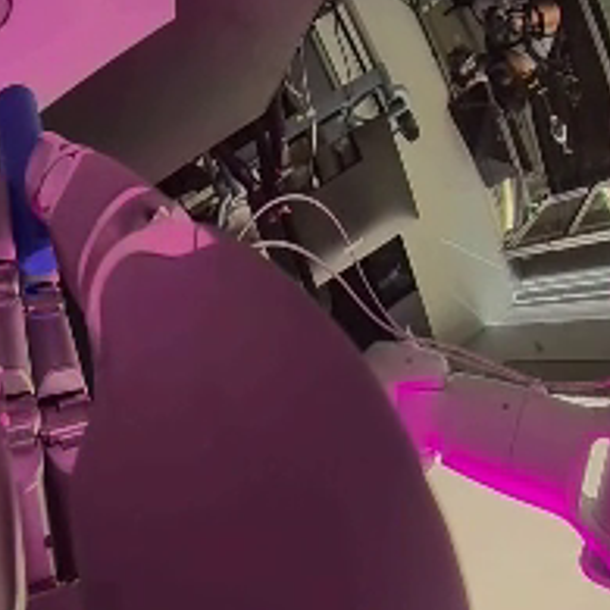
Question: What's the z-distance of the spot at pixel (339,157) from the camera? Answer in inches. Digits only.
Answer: 59.1

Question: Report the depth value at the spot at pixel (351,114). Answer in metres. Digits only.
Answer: 1.507

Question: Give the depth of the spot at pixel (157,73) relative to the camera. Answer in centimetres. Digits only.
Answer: 27.4

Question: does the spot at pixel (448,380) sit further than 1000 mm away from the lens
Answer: no

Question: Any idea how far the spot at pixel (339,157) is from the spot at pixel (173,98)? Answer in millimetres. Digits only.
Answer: 1215

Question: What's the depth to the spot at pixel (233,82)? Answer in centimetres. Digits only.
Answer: 41.1

